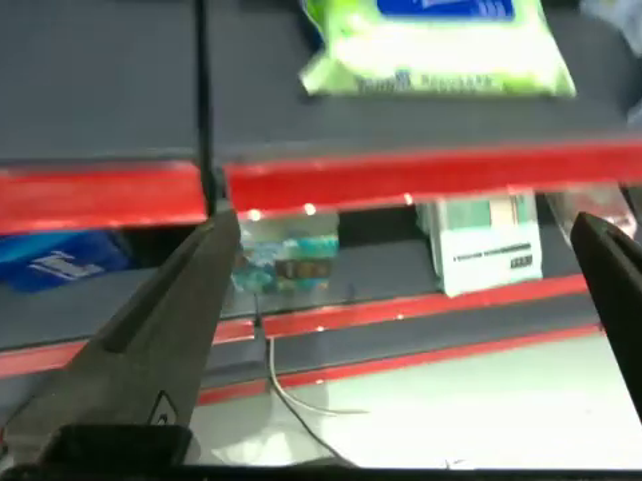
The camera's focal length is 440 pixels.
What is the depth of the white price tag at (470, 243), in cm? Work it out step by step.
Physical size ≈ 18.8 cm
Edges: (431, 250), (539, 232)
Size in pixels = √((539 - 431)² + (250 - 232)²) = 109 px
Depth = focal length × physical size / size in pixels = 440 × 18.8 / 109 = 75.9 cm
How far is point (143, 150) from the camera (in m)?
0.266
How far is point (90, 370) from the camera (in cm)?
7.1
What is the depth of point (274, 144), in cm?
28.4
